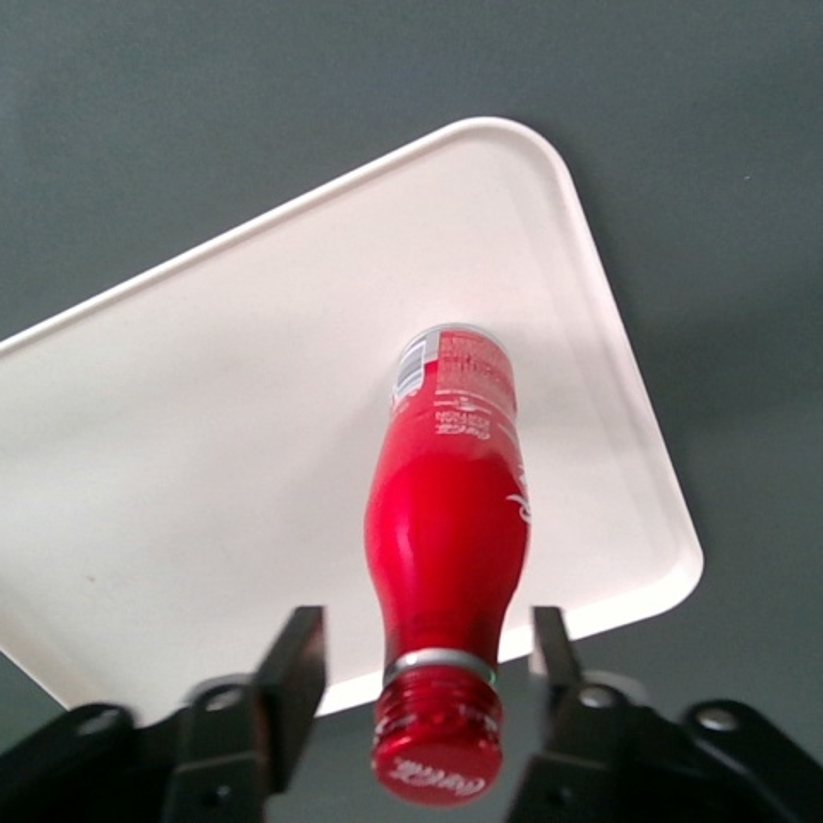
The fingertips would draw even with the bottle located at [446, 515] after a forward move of 0.2 inches.
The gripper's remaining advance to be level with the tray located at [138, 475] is 6.4 inches.
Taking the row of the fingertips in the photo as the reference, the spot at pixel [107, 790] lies below it.
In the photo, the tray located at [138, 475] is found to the left of the gripper.
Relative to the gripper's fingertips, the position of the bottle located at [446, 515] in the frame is higher.
